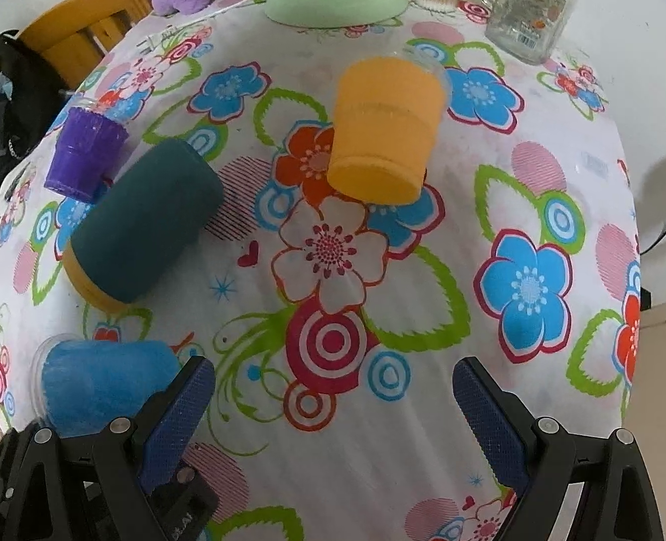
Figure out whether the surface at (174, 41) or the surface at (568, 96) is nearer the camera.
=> The surface at (568, 96)
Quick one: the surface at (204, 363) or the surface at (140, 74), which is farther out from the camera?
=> The surface at (140, 74)
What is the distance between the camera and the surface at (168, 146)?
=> 16 centimetres
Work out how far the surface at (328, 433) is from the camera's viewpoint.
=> 16 centimetres
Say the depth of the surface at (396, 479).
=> 15 centimetres
